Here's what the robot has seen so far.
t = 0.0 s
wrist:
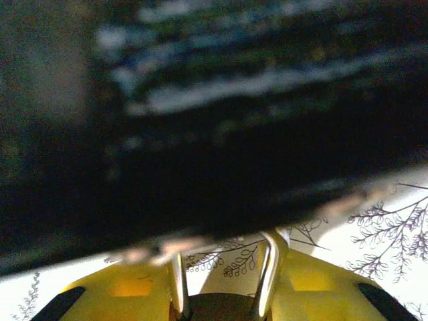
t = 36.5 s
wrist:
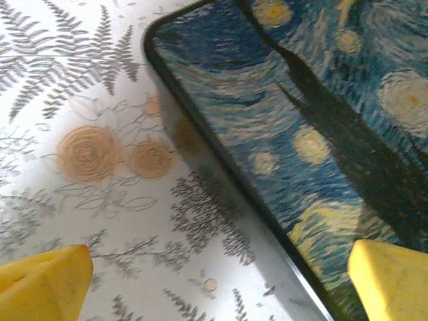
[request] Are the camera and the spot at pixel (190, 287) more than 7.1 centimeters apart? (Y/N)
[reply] Y.
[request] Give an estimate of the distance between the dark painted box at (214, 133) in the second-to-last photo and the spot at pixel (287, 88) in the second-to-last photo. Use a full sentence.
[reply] A straight line from the dark painted box at (214, 133) in the second-to-last photo to the spot at pixel (287, 88) in the second-to-last photo would be 3.5 centimeters long.
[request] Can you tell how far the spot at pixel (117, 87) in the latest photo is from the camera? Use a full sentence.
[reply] Relative to the camera, the spot at pixel (117, 87) in the latest photo sits at a depth of 18.8 centimeters.
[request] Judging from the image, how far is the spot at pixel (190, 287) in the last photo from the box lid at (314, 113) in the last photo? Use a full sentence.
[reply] Measured point to point, the spot at pixel (190, 287) in the last photo and the box lid at (314, 113) in the last photo are 12.6 centimeters apart.
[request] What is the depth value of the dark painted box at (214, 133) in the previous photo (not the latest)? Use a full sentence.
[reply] Looking through the camera, the dark painted box at (214, 133) in the previous photo (not the latest) is about 10.0 centimeters away.
